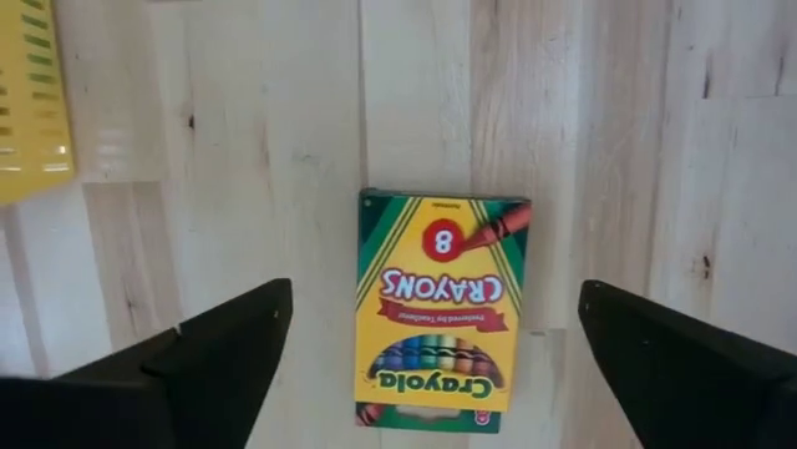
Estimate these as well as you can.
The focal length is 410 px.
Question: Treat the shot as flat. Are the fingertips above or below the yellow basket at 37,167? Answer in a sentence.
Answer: The fingertips appear below the yellow basket at 37,167 in the shot.

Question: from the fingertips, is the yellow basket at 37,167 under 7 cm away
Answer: Nope.

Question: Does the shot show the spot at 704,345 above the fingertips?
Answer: Nope.

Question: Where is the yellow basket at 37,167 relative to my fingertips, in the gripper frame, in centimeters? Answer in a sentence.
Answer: In the end effector's frame, the offset from the fingertips to the yellow basket at 37,167 is 15.4 cm to the left, 2.2 cm up and 6.1 cm forward.

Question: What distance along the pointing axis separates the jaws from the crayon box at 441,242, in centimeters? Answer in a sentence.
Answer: For the fingertips to be even with the crayon box at 441,242, the arm must advance 6.0 cm.

